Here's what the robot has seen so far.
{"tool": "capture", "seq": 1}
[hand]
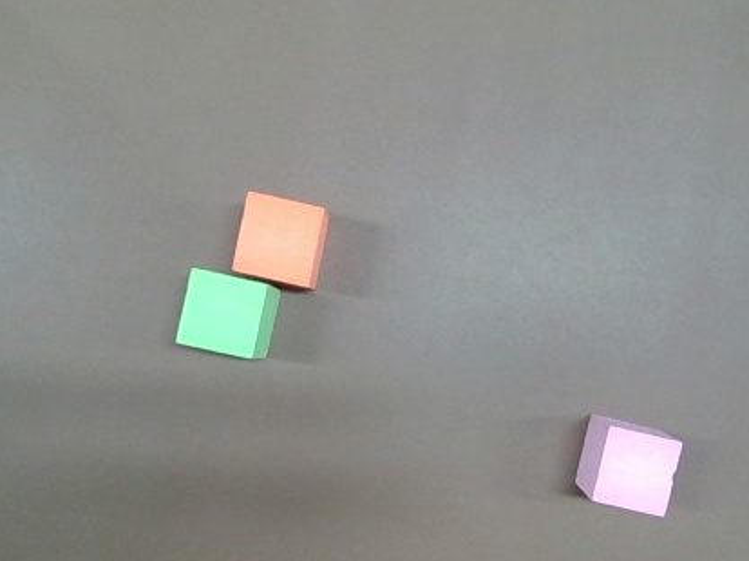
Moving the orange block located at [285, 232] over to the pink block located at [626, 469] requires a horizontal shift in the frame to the right.
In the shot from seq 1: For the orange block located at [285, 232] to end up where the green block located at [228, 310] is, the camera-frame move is 2in left, 2in down and 0in forward.
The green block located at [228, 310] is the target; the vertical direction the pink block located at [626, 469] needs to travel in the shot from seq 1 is up.
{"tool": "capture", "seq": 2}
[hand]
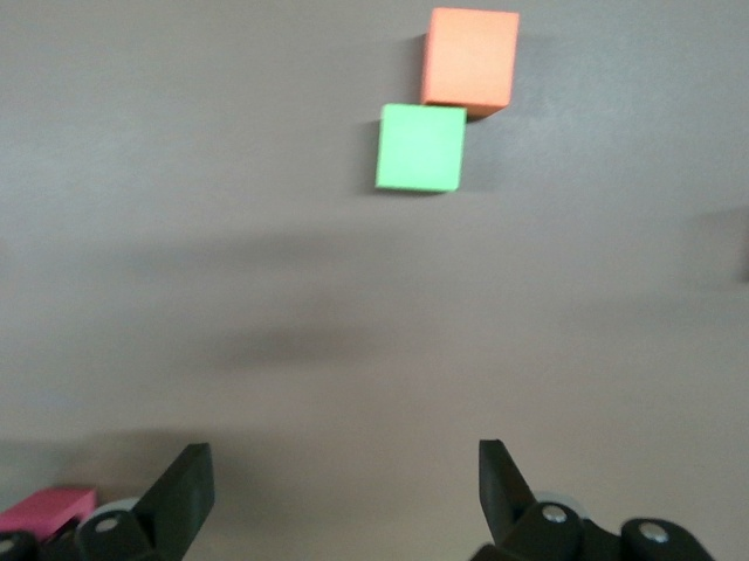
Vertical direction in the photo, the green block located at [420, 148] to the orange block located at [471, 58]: up.
